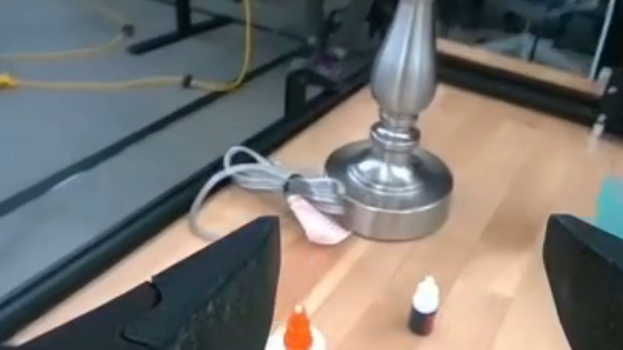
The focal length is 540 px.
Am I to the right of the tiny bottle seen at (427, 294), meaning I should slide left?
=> No.
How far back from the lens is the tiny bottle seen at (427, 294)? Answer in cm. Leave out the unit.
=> 38.7
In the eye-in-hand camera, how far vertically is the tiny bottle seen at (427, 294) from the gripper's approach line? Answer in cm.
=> down: 17.4
